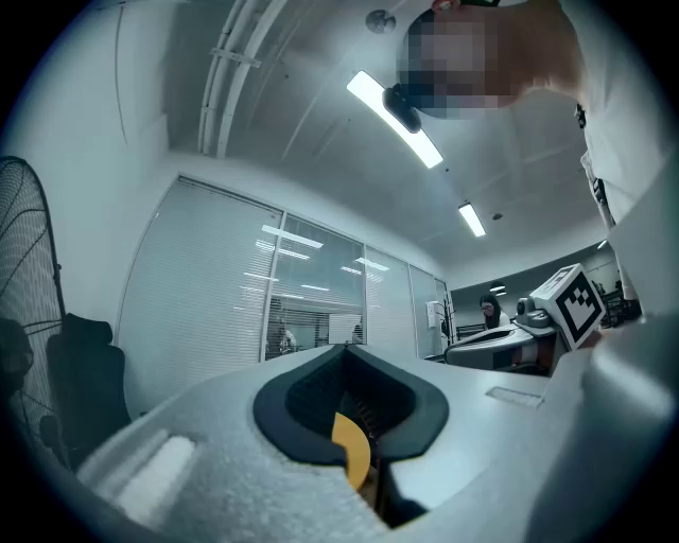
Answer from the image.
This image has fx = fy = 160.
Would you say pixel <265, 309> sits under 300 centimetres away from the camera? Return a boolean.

True

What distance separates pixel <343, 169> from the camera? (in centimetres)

229.2 centimetres

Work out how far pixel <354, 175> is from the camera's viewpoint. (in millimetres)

2399 millimetres

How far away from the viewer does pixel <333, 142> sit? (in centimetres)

191.2 centimetres

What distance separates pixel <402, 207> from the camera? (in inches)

116.4 inches

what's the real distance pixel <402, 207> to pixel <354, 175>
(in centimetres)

118.0 centimetres

